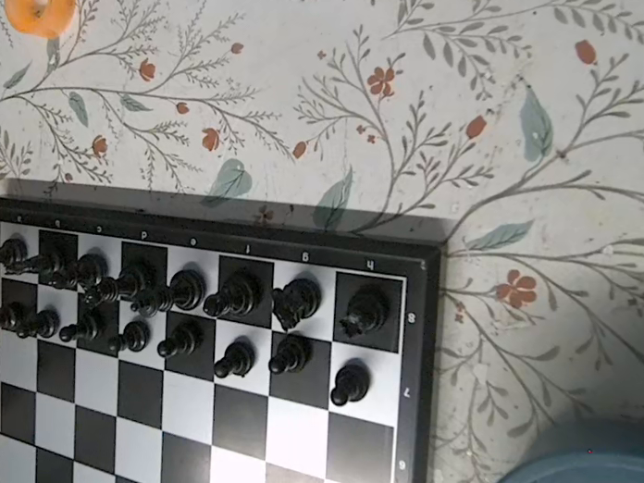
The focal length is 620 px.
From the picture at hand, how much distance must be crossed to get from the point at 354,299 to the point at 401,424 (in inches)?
2.22

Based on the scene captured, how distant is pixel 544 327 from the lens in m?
0.280

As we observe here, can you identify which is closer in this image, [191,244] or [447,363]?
[447,363]

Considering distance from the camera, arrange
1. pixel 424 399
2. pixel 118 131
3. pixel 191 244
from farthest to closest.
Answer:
pixel 118 131
pixel 191 244
pixel 424 399

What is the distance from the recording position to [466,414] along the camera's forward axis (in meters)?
0.296

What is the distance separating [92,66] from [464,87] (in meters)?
0.215

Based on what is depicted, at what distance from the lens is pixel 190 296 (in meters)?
0.315

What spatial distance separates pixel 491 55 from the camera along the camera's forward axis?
0.903ft

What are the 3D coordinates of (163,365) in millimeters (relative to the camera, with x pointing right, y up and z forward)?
(-88, -62, 335)

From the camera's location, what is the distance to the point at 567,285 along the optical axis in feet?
0.902

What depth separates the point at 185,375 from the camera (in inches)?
13.04

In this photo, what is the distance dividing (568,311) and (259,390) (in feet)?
0.482

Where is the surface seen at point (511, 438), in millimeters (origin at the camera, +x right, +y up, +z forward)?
(81, -80, 290)

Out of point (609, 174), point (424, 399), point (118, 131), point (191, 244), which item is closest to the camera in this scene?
point (609, 174)

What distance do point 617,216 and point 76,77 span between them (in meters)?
0.295

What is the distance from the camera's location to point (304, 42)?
0.305m

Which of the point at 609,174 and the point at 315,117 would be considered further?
the point at 315,117

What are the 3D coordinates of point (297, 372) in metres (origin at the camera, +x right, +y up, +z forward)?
(-0.014, -0.058, 0.305)

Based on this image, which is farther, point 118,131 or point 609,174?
point 118,131

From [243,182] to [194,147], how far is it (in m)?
0.035

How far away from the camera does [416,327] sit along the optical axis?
28.3 centimetres

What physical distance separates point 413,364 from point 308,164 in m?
0.102

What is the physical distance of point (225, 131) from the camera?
326 mm
